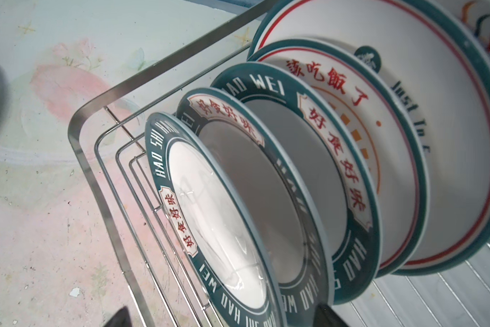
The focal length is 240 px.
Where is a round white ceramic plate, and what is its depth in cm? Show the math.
Location: (351, 87)
Edges: (300, 38), (419, 240)
Size in pixels = √((419 − 300)² + (240 − 38)²) = 234 px
Physical size ≈ 12.7 cm
Depth = focal length × physical size ÷ size in pixels = 240 × 12.7 ÷ 234 = 13.0 cm
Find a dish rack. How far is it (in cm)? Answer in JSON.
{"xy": [463, 325], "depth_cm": 25.5}
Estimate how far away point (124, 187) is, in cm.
30.8
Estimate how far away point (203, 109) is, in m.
0.169
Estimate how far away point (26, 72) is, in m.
0.352
